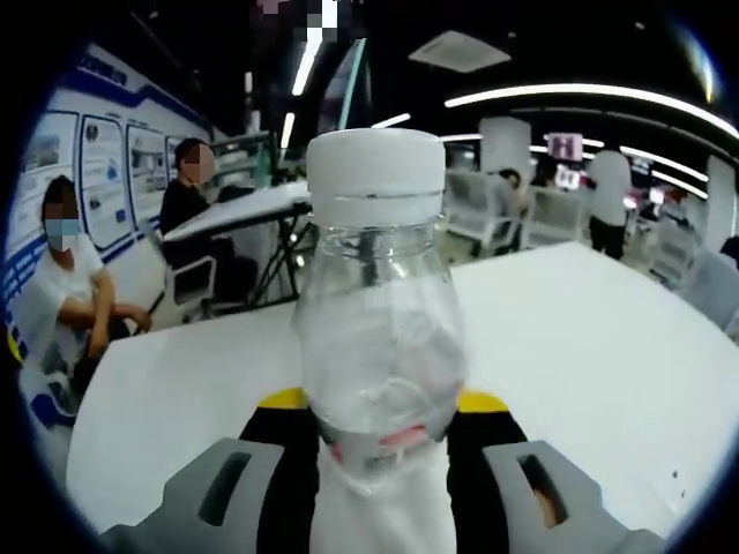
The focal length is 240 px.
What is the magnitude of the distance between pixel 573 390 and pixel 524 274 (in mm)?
275

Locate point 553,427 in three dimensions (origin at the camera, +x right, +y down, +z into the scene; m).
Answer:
(0.146, 0.124, 0.140)

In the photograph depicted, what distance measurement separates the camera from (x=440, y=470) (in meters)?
0.133

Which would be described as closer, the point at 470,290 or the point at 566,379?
the point at 566,379

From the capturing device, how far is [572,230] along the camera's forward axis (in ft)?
4.796

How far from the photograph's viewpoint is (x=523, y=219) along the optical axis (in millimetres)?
1573

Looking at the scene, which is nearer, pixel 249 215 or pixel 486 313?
pixel 249 215

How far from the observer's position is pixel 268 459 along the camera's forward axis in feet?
0.153

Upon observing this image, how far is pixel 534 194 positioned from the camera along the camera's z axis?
57.15 inches

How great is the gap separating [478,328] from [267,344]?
251 millimetres

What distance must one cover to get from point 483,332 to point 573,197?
1794mm

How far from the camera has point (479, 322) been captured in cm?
28.4

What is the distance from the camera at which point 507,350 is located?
235 mm

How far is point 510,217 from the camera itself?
5.186 feet

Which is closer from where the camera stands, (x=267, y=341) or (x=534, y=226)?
(x=267, y=341)

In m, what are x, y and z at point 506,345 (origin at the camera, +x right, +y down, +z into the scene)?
(0.140, 0.072, 0.242)

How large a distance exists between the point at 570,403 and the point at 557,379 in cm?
3.4

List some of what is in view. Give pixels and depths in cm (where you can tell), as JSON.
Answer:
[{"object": "clear plastic bottle", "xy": [379, 335]}, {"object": "table", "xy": [208, 398], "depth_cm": 17.6}]
